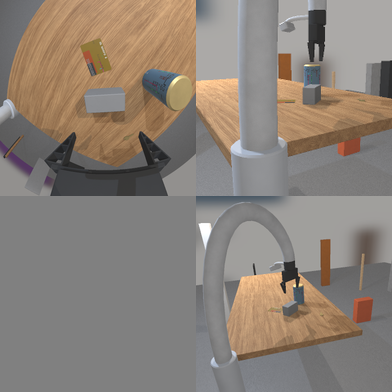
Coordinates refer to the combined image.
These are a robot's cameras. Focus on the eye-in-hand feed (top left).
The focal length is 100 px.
### Any idea how far the spot at pixel (179, 144) is from the key at pixel (128, 137)?
Just about 248.0 cm.

### I need the actual distance from the card at pixel (95, 57) to the can at pixel (168, 87), not the on-screen one.
Best guess: 17.5 cm.

### how far between the spot at pixel (83, 79) and the block at pixel (105, 100)
Roughly 8.6 cm in a straight line.

### What's the depth of the key at pixel (128, 137) in this frame?
It's about 29.7 cm away.

### Can you tell how far the can at pixel (168, 87) is from the camera?
Around 11.7 cm.

### Give the depth of the spot at pixel (84, 45) relative to the camera.
It's roughly 21.1 cm from the lens.

